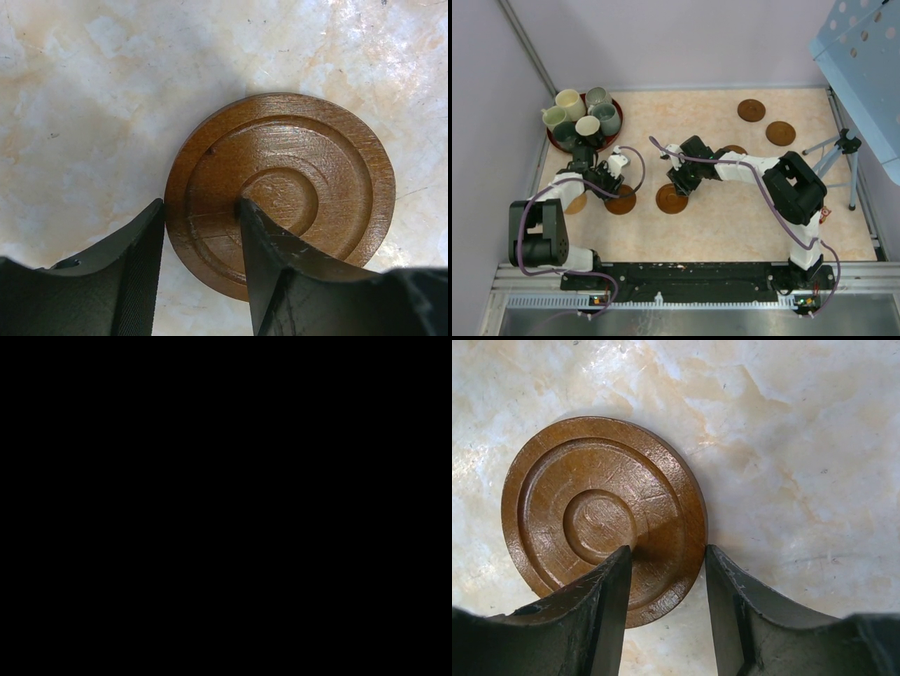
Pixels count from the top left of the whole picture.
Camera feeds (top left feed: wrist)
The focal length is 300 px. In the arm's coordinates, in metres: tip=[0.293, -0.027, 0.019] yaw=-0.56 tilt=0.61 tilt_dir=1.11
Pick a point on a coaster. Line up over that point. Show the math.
Coaster: pixel (292, 161)
Going straight down, the gripper lands at: (202, 207)
Offset right in the picture ≈ 0.043 m
Offset up in the picture ≈ 0.024 m
Picture right, in the arm's axes = (cos(yaw), sin(yaw)) = (cos(-0.56), sin(-0.56)) = (0.847, -0.531)
Picture up, in the arm's axes = (-sin(yaw), cos(yaw)) = (0.531, 0.847)
Move = offset right × picture right + offset up × picture up = 0.043 × (0.847, -0.531) + 0.024 × (0.531, 0.847) = (0.049, -0.003) m
New position = tip + move = (0.293, -0.027) + (0.049, -0.003) = (0.342, -0.030) m
Distance to move = √(0.049² + (-0.003)²) = 0.049 m
Lined up already (within 0.02 m)? 0.049 ≥ 0.02, so no
